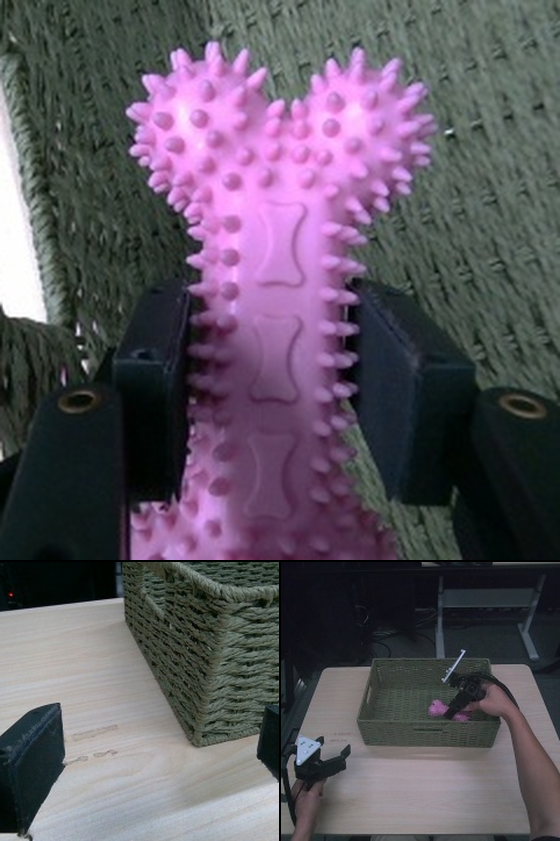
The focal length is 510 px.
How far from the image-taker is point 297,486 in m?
0.075

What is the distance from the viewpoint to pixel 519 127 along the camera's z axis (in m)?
0.191

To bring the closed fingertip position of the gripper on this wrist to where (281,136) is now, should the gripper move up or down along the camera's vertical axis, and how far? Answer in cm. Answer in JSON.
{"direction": "up", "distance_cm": 2.9}

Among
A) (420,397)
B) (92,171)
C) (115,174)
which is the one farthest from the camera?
(115,174)

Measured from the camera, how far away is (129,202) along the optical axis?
199mm

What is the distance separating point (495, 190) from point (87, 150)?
149 millimetres

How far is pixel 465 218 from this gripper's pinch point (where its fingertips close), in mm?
108

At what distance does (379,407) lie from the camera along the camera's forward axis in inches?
3.20

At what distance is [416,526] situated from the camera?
0.575ft

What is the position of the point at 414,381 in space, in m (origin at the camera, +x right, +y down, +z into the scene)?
(0.018, 0.014, 0.071)

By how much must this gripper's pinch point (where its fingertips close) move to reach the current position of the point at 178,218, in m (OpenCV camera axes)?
(-0.035, -0.031, 0.082)

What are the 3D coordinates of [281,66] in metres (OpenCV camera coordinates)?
(0.000, -0.085, 0.203)

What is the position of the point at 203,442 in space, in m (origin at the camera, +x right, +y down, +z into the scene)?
(-0.012, 0.025, 0.077)

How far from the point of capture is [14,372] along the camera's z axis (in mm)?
91

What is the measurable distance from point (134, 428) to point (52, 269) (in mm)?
73

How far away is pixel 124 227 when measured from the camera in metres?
0.193

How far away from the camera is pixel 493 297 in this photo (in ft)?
0.607

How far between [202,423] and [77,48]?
19.4 centimetres

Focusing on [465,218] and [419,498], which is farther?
[465,218]

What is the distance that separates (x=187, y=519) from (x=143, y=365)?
27mm

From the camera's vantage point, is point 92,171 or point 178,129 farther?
point 92,171

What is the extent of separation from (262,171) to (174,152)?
0.015m

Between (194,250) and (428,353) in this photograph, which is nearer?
(428,353)

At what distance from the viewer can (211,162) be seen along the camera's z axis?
0.256 ft

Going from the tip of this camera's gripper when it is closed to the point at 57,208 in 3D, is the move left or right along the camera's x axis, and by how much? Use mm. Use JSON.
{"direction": "left", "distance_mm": 58}

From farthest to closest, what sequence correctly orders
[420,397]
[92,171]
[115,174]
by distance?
[115,174] > [92,171] > [420,397]

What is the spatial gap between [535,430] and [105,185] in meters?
0.167
